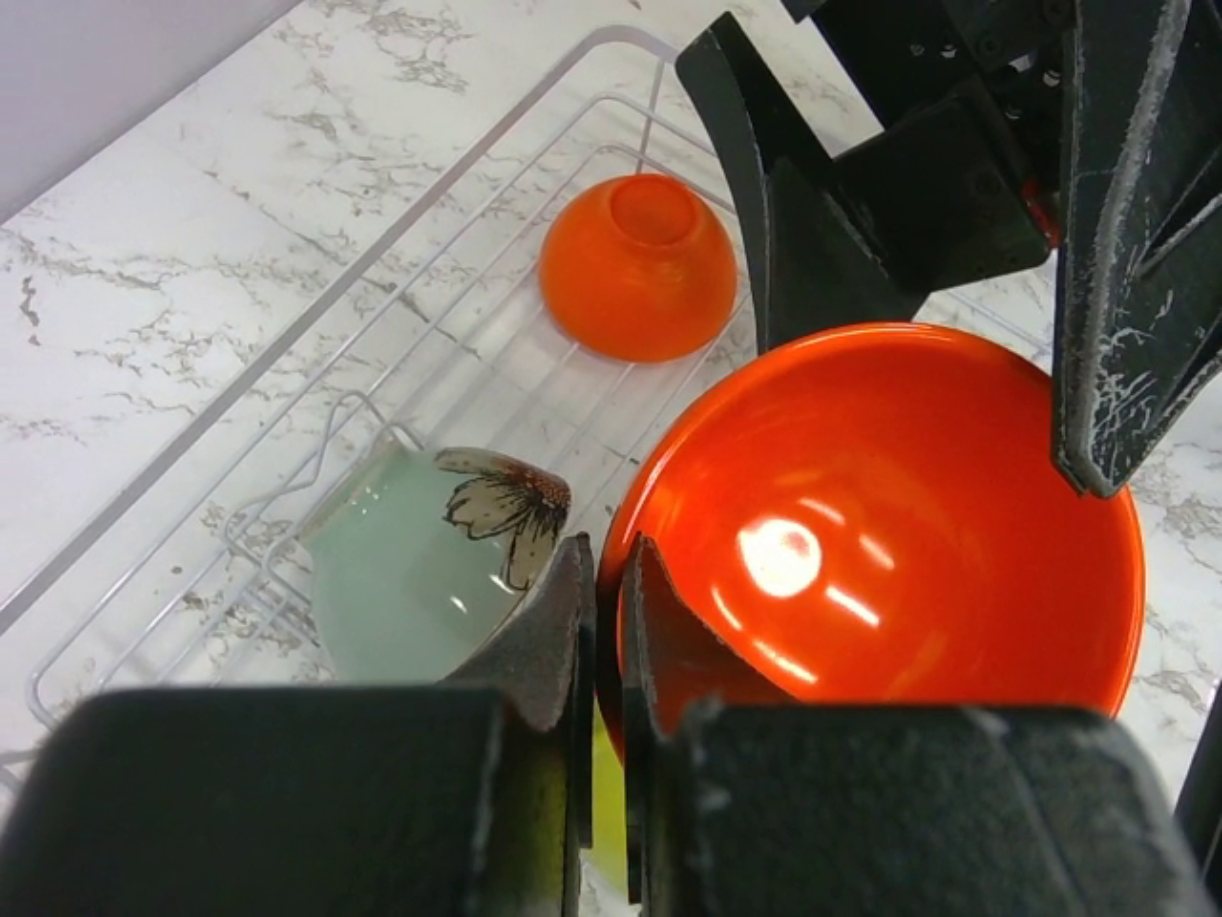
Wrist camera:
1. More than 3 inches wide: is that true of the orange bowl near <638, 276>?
yes
